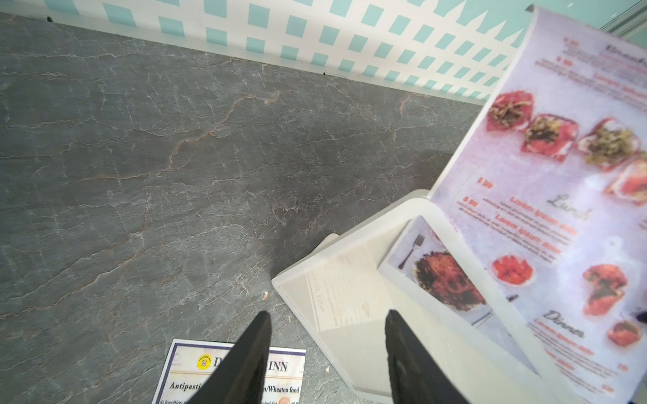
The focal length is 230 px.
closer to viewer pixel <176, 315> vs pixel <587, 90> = pixel <587, 90>
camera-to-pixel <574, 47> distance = 11 cm
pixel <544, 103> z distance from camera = 11 cm
